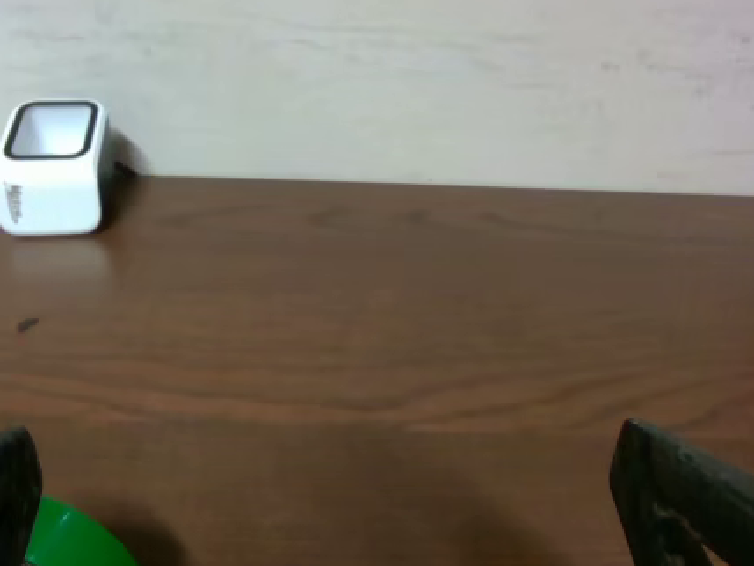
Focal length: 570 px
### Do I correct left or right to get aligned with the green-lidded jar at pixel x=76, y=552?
Looks like left.

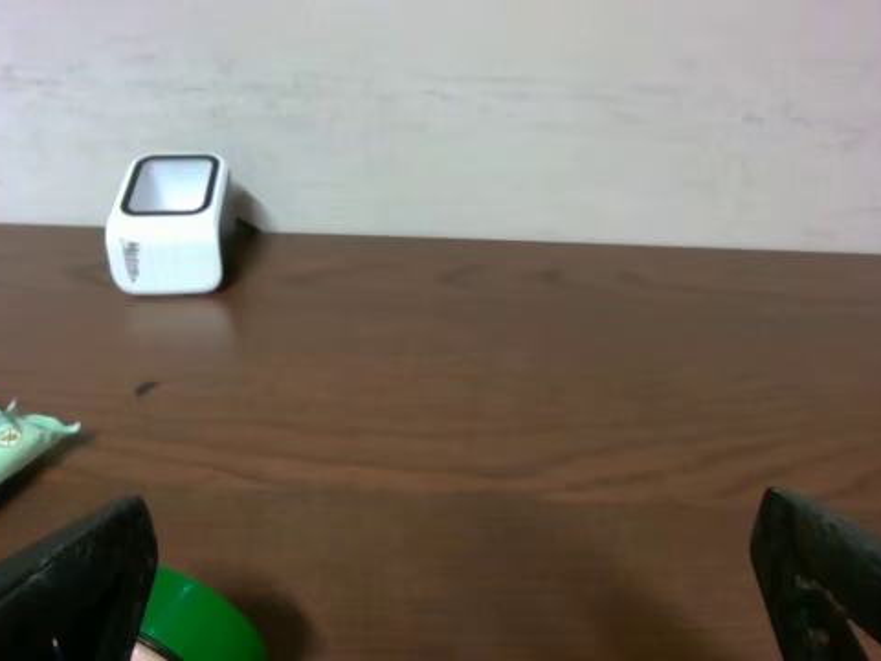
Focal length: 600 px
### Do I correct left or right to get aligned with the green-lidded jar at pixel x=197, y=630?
Looks like left.

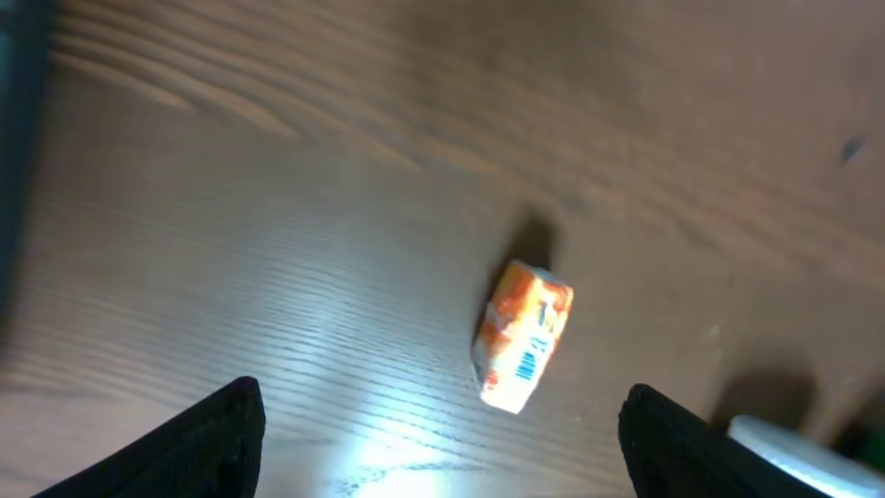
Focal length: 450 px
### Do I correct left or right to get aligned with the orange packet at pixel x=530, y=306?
Looks like right.

